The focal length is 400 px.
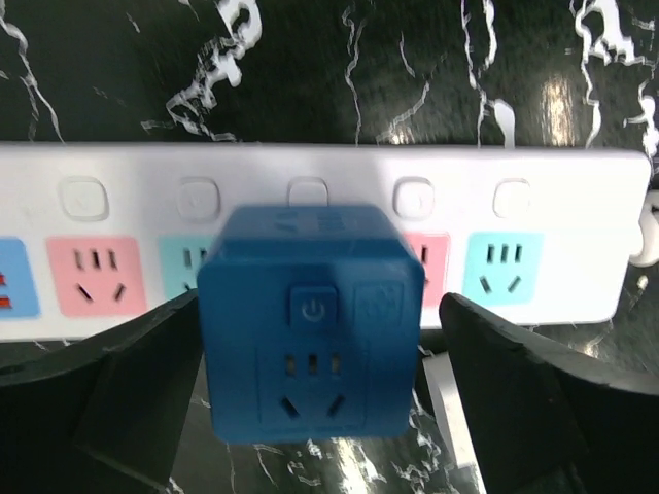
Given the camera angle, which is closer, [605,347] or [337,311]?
[337,311]

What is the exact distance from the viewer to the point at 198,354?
5.45 inches

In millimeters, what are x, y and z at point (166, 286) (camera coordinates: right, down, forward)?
(-67, 15, 162)

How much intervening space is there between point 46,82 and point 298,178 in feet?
0.366

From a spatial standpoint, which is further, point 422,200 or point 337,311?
point 422,200

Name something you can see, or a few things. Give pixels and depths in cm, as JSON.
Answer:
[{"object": "strip", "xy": [310, 170], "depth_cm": 15.3}, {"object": "blue cube adapter", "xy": [314, 320], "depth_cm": 10.5}]

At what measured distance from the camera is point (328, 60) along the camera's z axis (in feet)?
0.554

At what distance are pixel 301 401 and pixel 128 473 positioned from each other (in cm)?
4.5

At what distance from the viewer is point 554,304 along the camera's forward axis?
181 mm

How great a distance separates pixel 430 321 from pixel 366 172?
73mm

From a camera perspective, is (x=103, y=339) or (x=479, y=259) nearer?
(x=103, y=339)

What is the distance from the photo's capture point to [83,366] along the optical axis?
3.03 inches

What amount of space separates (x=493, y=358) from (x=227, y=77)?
14.7cm

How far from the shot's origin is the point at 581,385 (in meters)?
0.070

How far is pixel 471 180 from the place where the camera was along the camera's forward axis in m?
0.159

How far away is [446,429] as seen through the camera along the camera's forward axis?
0.663 ft

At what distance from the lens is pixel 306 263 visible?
101 mm

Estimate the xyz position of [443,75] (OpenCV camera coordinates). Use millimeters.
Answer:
(49, -77, 175)
